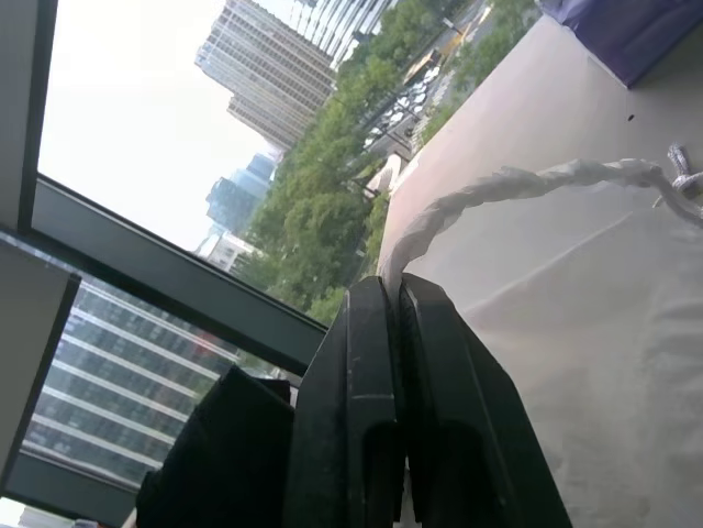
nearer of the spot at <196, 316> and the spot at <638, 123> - the spot at <638, 123>
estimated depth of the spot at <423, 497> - 0.066 m
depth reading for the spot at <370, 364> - 0.066 m
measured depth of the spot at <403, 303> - 0.084 m
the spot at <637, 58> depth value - 0.278 m
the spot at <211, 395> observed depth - 0.068 m
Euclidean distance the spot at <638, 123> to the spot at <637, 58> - 0.041 m
